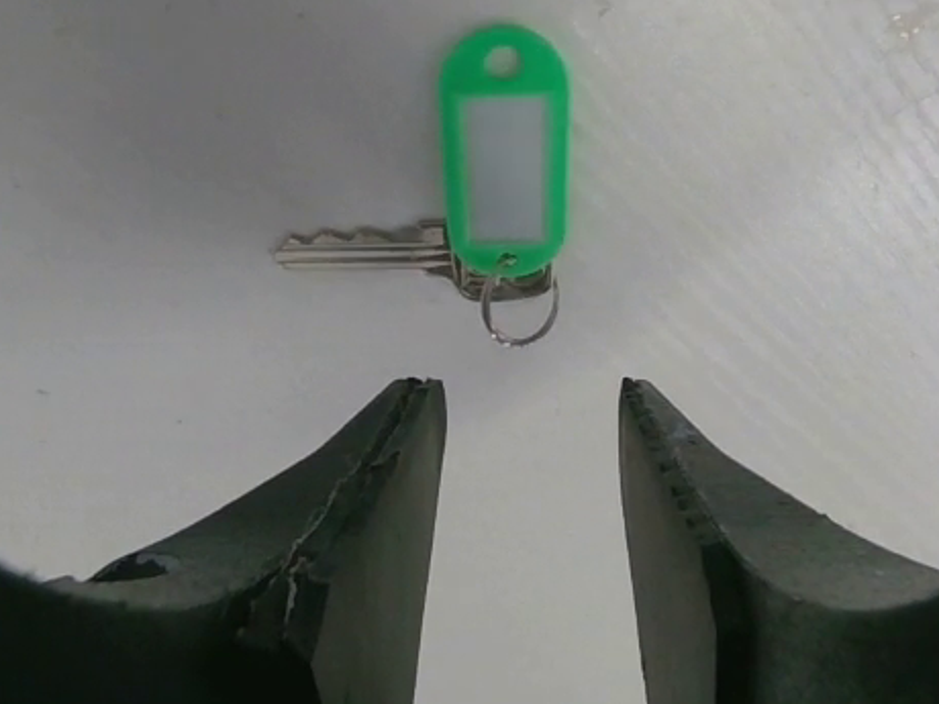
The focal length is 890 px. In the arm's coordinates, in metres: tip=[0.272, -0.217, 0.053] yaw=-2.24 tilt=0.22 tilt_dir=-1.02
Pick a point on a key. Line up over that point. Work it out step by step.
Key: pixel (364, 249)
Spot straight below the gripper: (516, 280)
Error right in the picture ≈ -0.028 m
Error up in the picture ≈ 0.008 m
Picture right, in the arm's axes = (cos(yaw), sin(yaw)) = (cos(-2.24), sin(-2.24)) = (-0.620, -0.784)
Picture up, in the arm's axes = (-sin(yaw), cos(yaw)) = (0.784, -0.620)
Move = error right · picture right + error up · picture up = -0.028 · (-0.620, -0.784) + 0.008 · (0.784, -0.620) = (0.024, 0.017) m
Target = tip + move = (0.272, -0.217) + (0.024, 0.017) = (0.296, -0.200) m
Length of the move = √(0.024² + 0.017²) = 0.029 m
Lined up already (within 0.02 m)? 0.029 ≥ 0.02, so no
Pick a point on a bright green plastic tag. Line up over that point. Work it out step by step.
Bright green plastic tag: pixel (503, 156)
Spot straight below the gripper: (516, 280)
Error right in the picture ≈ -0.002 m
Error up in the picture ≈ 0.029 m
Picture right, in the arm's axes = (cos(yaw), sin(yaw)) = (cos(-2.24), sin(-2.24)) = (-0.620, -0.784)
Picture up, in the arm's axes = (-sin(yaw), cos(yaw)) = (0.784, -0.620)
Move = error right · picture right + error up · picture up = -0.002 · (-0.620, -0.784) + 0.029 · (0.784, -0.620) = (0.024, -0.016) m
Target = tip + move = (0.272, -0.217) + (0.024, -0.016) = (0.296, -0.233) m
Length of the move = √(0.024² + (-0.016)²) = 0.029 m
Lined up already (within 0.02 m)? 0.029 ≥ 0.02, so no
